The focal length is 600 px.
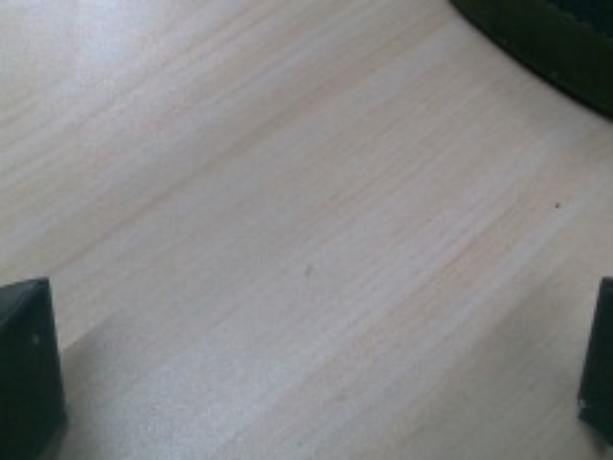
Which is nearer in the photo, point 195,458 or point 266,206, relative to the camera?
point 195,458

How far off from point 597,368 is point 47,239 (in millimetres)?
105

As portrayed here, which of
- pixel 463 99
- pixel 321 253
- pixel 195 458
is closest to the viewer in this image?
pixel 195 458

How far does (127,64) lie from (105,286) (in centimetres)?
6.1

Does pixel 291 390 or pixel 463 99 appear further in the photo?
pixel 463 99

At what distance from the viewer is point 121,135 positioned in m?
0.137

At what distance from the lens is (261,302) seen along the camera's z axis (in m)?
0.120

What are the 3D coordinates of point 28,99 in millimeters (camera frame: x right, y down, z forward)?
(-67, -31, 140)

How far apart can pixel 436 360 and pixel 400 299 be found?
1.4cm

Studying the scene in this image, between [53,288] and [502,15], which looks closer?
[53,288]

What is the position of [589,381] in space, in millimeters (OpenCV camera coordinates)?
(47, 25, 100)

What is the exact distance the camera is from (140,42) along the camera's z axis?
15.3 cm

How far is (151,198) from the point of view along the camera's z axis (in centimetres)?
13.0

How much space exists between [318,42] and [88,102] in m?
0.060

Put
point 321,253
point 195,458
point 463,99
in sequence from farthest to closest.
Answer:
point 463,99 > point 321,253 > point 195,458

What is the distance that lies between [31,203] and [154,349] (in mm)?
44

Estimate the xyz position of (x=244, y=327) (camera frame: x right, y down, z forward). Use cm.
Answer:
(-1.2, 1.9, 11.7)

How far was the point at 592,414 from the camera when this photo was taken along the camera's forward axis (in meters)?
0.107

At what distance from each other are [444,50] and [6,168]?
0.367 feet

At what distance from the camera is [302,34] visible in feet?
0.520

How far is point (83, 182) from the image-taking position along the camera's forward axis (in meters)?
0.130

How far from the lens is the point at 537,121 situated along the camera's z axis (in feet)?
0.494

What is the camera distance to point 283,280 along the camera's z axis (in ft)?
0.402
